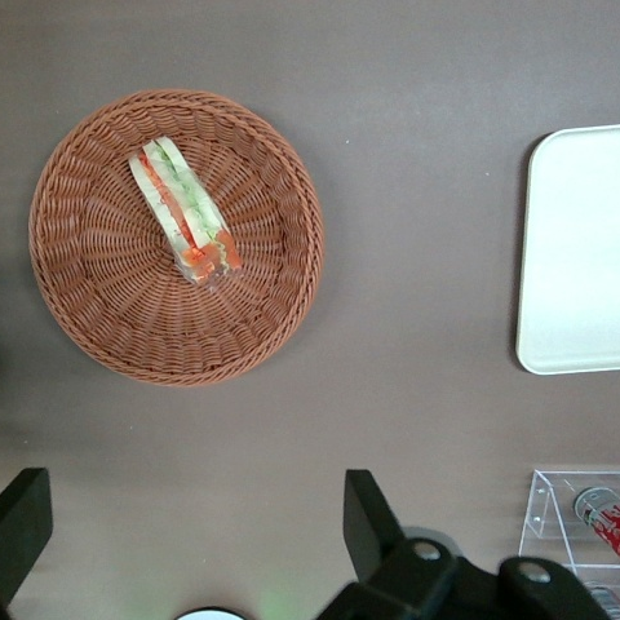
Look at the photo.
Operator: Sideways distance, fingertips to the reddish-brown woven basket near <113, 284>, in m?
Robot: left: 0.123 m
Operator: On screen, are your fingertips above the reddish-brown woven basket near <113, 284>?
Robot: no
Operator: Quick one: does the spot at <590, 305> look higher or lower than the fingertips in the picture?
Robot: higher
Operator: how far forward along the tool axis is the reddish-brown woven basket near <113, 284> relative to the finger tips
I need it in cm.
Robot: 39.6 cm
